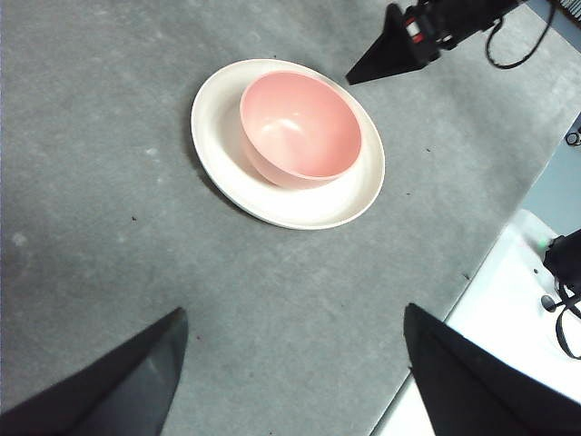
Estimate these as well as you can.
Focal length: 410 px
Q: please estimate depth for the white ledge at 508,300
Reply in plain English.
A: In this image, the depth of the white ledge at 508,300 is roughly 43.9 centimeters.
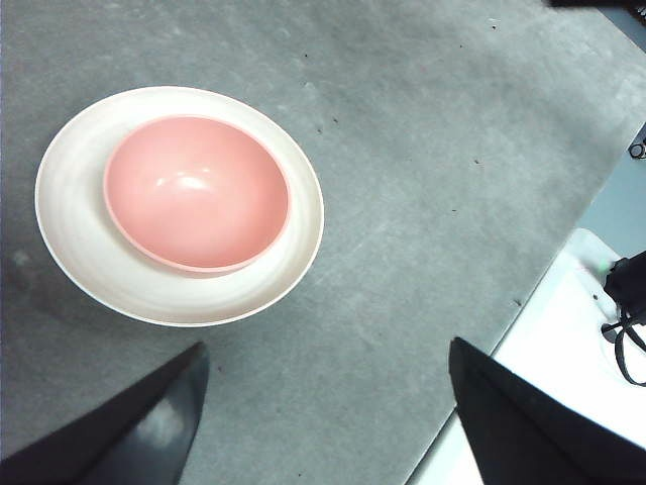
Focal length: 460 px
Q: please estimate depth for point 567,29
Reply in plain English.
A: In this image, the depth of point 567,29 is roughly 72.8 centimeters.
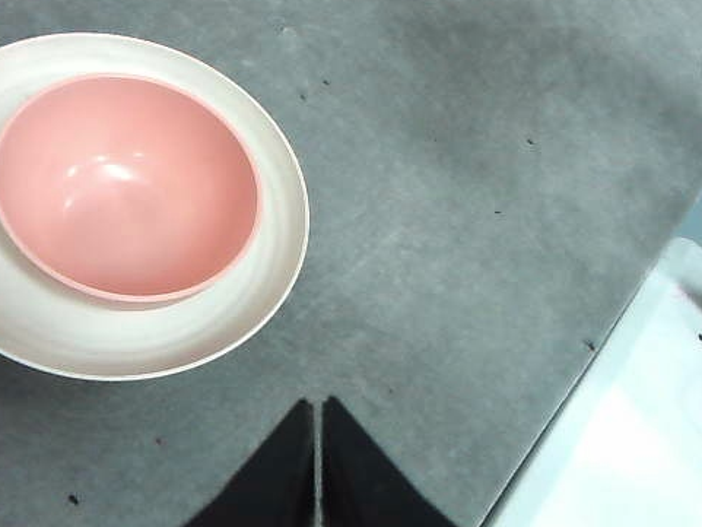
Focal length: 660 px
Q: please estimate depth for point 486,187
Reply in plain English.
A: In this image, the depth of point 486,187 is roughly 47.4 centimeters.
